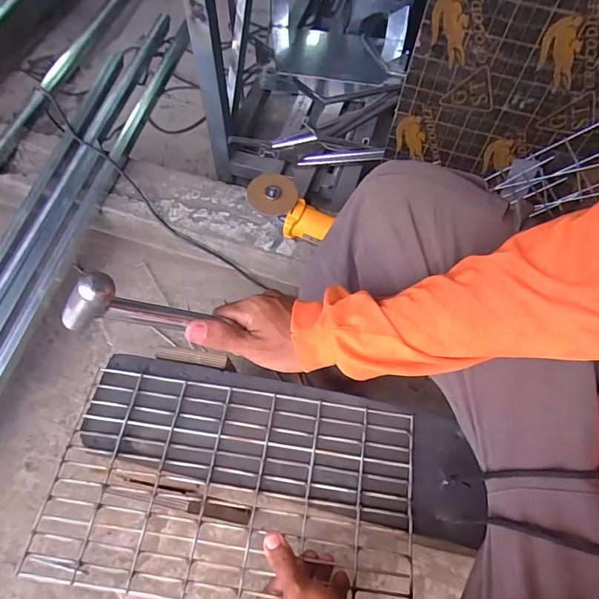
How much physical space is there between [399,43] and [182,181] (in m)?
0.911

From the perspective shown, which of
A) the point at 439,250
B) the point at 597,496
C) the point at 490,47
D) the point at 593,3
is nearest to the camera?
the point at 597,496

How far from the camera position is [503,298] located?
0.973 feet

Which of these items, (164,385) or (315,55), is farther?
(315,55)

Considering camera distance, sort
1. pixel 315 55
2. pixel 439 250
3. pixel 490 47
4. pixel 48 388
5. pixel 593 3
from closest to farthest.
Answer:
pixel 439 250, pixel 593 3, pixel 490 47, pixel 48 388, pixel 315 55

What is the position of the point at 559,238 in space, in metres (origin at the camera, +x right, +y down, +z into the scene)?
(0.174, -0.041, 0.282)

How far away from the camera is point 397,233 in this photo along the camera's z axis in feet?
1.391

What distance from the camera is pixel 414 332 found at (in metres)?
0.337

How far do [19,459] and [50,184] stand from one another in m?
0.541

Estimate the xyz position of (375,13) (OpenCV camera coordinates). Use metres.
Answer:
(0.247, -0.929, 1.368)

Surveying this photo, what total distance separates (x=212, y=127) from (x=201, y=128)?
34.9 cm

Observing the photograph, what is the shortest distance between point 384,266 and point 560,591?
296mm

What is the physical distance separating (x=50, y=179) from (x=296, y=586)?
86.6 cm

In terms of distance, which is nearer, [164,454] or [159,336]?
[164,454]

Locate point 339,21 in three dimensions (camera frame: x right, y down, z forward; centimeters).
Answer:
(14.7, -101.1, 153.2)

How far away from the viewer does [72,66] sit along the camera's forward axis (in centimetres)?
155.4

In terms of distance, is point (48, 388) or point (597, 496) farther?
point (48, 388)

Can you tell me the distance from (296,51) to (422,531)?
1380mm

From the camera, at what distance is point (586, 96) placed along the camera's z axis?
68.0 centimetres

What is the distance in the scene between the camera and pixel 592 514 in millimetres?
298

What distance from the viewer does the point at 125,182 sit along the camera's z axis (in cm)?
88.9

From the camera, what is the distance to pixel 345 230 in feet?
1.641

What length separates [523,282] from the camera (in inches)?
11.29
